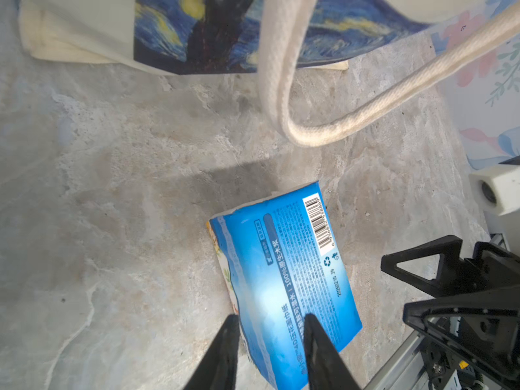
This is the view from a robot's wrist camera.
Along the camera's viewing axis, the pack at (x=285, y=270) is 163 mm out.
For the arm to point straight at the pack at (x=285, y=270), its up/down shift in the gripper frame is 30 mm down.
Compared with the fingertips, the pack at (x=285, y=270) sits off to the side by 10 mm to the right.
